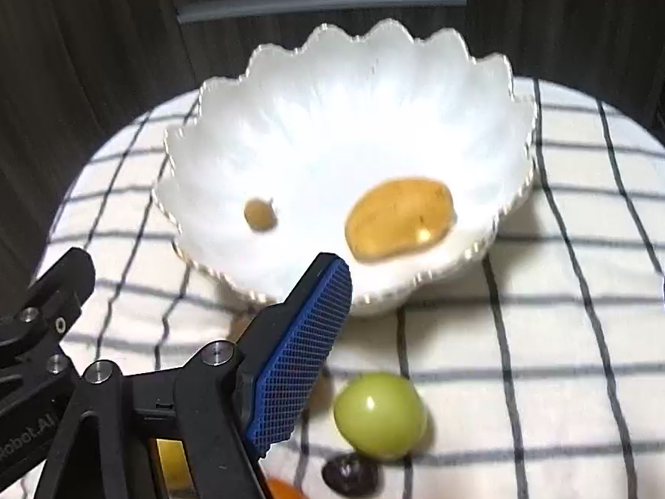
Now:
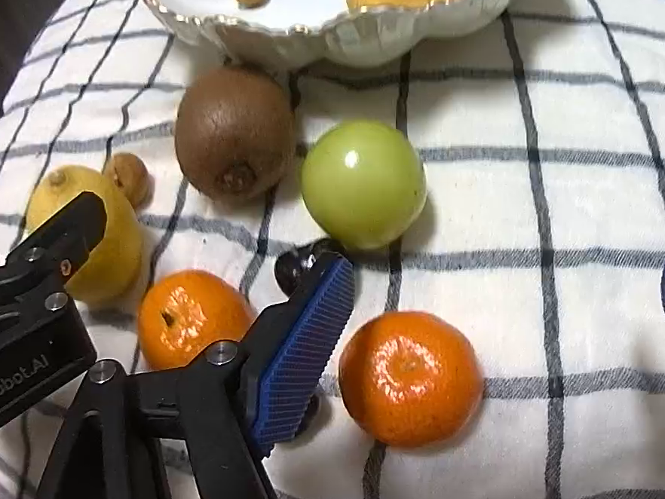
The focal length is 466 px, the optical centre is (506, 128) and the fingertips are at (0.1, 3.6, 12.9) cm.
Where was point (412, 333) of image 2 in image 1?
out of view
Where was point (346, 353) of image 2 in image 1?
out of view
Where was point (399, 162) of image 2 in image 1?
[406, 406]
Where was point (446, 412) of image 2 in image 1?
out of view
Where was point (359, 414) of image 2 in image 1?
out of view
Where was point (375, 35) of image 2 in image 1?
[379, 300]
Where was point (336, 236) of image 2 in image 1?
[363, 452]
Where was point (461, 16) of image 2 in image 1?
[443, 279]
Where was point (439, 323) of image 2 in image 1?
out of view
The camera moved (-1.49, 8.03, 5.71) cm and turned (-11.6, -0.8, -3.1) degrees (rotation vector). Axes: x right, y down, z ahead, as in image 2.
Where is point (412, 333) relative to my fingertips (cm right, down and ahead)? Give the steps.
Same point in image 1: out of view, so can't triangulate
Estimated depth ≈ 12.8 cm
Right of the camera ≈ -2.8 cm
Down from the camera ≈ 6.1 cm
From the fingertips = (right, down, depth) − fingertips = (-2.8, 6.1, 12.8) − (0.1, 3.6, 12.9) = (-2.9, 2.5, -0.1) cm
Would closing now pinch that exact spot? no
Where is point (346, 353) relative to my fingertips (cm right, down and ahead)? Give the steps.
Same point in image 1: out of view, so can't triangulate
Estimated depth ≈ 12.6 cm
Right of the camera ≈ -5.0 cm
Down from the camera ≈ 6.9 cm
From the fingertips = (right, down, depth) − fingertips = (-5.0, 6.9, 12.6) − (0.1, 3.6, 12.9) = (-5.1, 3.3, -0.3) cm
Would closing now pinch that exact spot? no
